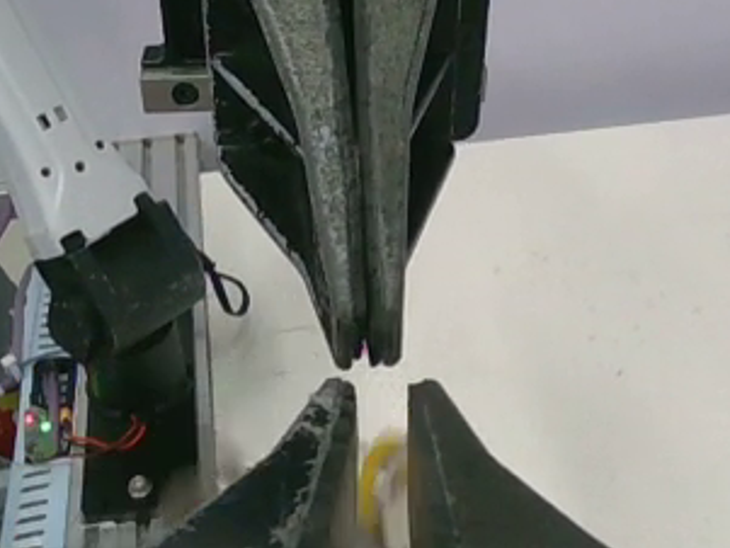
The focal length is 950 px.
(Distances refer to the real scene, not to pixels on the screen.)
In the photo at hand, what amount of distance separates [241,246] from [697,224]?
36.3 cm

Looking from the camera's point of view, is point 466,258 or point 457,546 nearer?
point 457,546

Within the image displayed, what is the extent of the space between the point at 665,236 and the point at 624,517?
0.272 m

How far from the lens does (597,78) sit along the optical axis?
35.16 inches

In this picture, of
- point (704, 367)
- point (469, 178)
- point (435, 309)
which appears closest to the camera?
point (704, 367)

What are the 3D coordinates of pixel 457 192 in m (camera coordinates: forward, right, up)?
(0.787, 0.077, 0.067)

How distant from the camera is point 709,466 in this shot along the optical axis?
22.50 inches

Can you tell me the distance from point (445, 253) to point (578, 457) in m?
0.211

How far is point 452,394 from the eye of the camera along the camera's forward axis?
2.043 feet

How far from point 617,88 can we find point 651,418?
16.13 inches

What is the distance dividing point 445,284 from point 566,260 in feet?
0.319

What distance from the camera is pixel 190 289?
1.815 ft

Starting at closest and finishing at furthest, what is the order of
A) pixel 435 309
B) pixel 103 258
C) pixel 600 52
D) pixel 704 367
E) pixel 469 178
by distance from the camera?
pixel 103 258 → pixel 704 367 → pixel 435 309 → pixel 469 178 → pixel 600 52

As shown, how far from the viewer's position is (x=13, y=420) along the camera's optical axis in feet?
2.086

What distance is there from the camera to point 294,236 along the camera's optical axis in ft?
0.603

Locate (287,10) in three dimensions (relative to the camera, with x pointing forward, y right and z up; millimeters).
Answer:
(159, -13, 44)

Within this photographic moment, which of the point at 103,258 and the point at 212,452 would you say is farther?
the point at 212,452

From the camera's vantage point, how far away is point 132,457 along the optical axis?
586 mm

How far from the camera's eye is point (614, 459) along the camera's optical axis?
577mm

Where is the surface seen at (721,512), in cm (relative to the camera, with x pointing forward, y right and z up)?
(54.6, 21.0, -14.1)

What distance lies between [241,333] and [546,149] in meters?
0.334

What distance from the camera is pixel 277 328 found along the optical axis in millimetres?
676

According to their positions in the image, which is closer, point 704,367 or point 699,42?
point 704,367
